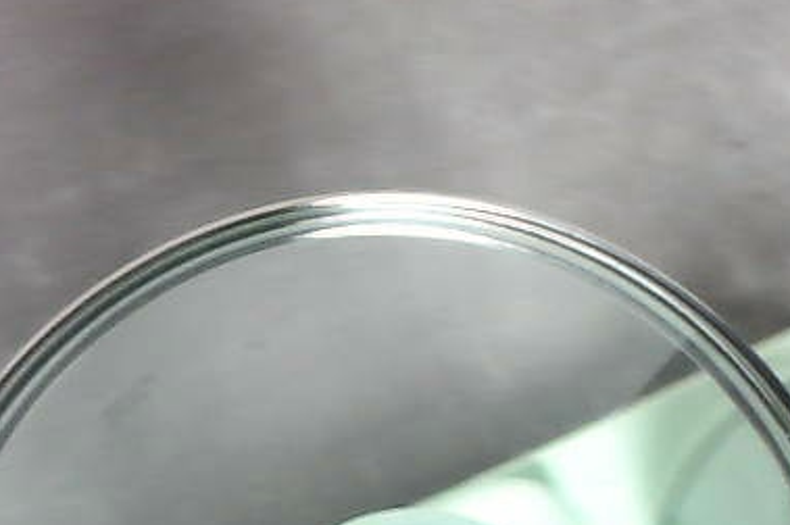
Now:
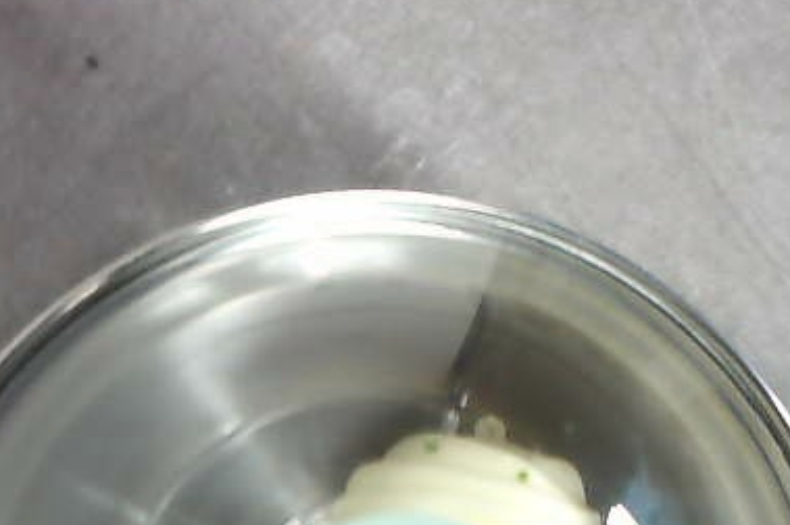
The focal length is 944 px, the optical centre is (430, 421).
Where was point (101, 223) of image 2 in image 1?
[707, 252]
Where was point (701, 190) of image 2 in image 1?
out of view
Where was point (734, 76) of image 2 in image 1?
out of view
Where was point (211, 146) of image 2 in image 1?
out of view
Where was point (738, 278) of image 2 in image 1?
out of view
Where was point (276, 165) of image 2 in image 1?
out of view
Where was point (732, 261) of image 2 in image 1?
out of view
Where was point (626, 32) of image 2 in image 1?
out of view
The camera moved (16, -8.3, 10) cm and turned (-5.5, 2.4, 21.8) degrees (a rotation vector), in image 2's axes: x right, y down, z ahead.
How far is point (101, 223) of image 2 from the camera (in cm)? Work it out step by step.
Match in image 1: (707, 252)
Lens distortion: small
Without the rotation = (707, 252) rotated by (5.5, -2.4, -21.8) degrees = (572, 75)
Shift in x = 572 - 101 = 471 px
Pixels from centre = 572 - 430 = 142 px
Depth = (focal length × move right - pixels from centre × move ahead) / shift = (944 × 16 - 142 × 10) / 471 = (15104 - 1420) / 471 = 13684 / 471 = 29.1 cm
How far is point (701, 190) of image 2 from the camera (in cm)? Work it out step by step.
Match in image 1: out of view, so can't triangulate
Depth by eye ≈ 32.1 cm
